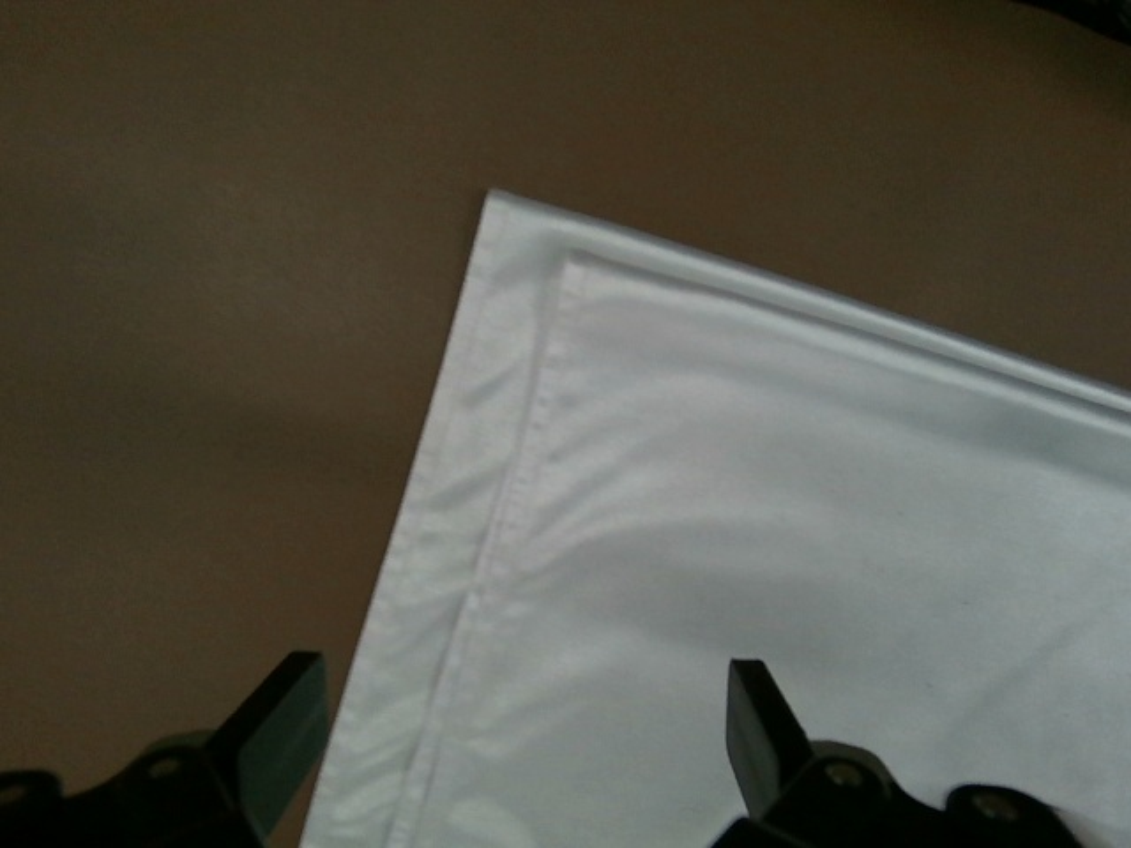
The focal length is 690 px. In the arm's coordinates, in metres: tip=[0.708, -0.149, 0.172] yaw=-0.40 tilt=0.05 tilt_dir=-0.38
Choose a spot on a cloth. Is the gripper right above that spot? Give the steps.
Cloth: at (693, 460)
Spot straight below the gripper: (533, 529)
Gap right in the picture ≈ 0.079 m
Gap up in the picture ≈ 0.032 m
Picture right, in the arm's axes = (cos(yaw), sin(yaw)) = (cos(-0.40), sin(-0.40)) = (0.921, -0.389)
Picture up, in the arm's axes = (-sin(yaw), cos(yaw)) = (0.389, 0.921)
Move = gap right × picture right + gap up × picture up = 0.079 × (0.921, -0.389) + 0.032 × (0.389, 0.921) = (0.085, -0.001) m
Goal = tip + move = (0.708, -0.149) + (0.085, -0.001) = (0.793, -0.150) m
Distance to move = √(0.085² + (-0.001)²) = 0.085 m
Lined up (within 0.02 m)? 0.085 ≥ 0.02, so no
